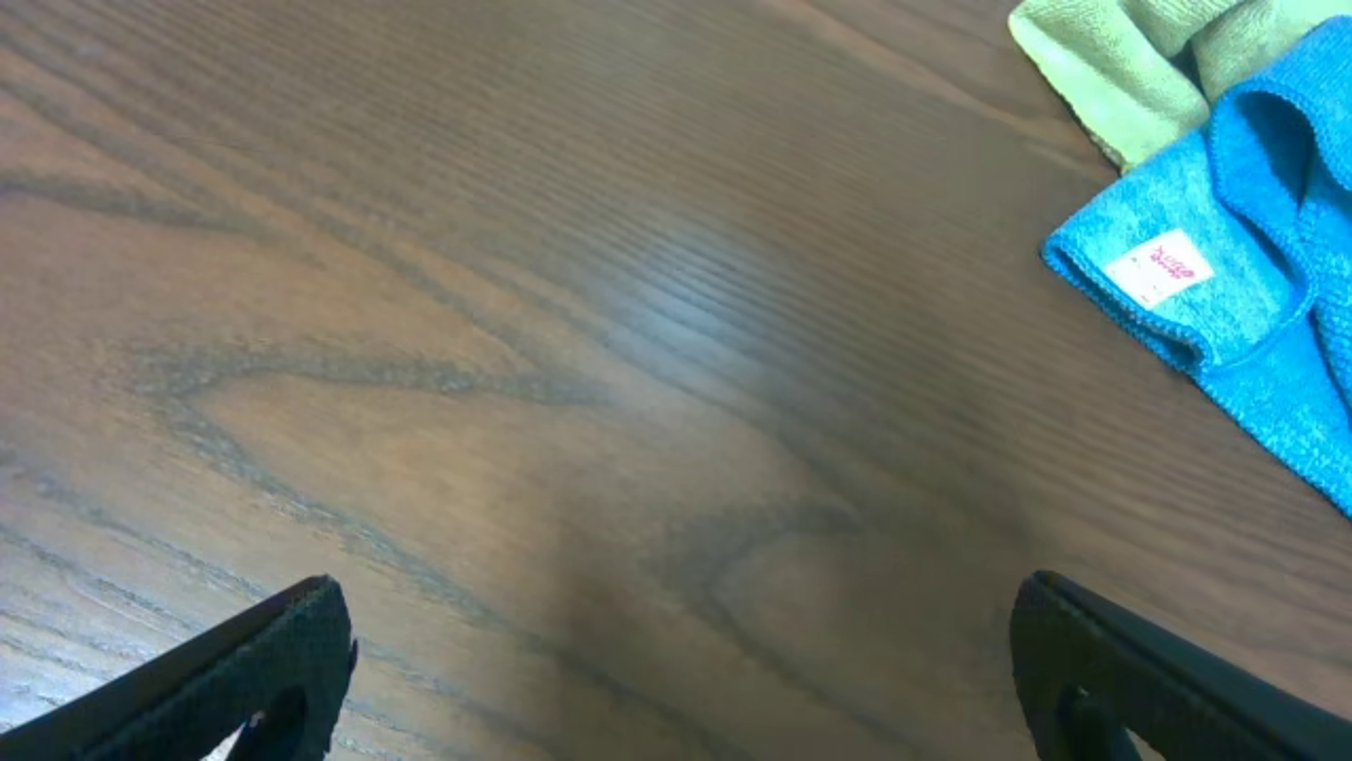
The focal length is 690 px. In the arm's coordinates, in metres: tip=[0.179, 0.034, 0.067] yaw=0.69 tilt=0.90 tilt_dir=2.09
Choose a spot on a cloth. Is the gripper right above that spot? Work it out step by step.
Cloth: pixel (1105, 45)
Going straight down, the gripper lands at: (598, 662)
Gap right in the image: about 0.194 m
Gap up in the image: about 0.238 m
Image right, in the arm's axes = (cos(yaw), sin(yaw)) = (cos(0.69), sin(0.69)) = (0.771, 0.637)
Image up, in the arm's axes = (-sin(yaw), cos(yaw)) = (-0.637, 0.771)
Move = gap right * image right + gap up * image up = 0.194 * (0.771, 0.637) + 0.238 * (-0.637, 0.771) = (-0.002, 0.307) m
Goal = tip + move = (0.179, 0.034) + (-0.002, 0.307) = (0.177, 0.341) m
Length of the move = sqrt((-0.002)^2 + 0.307^2) = 0.307 m
Lined up (within 0.02 m)? 0.307 >= 0.02, so no
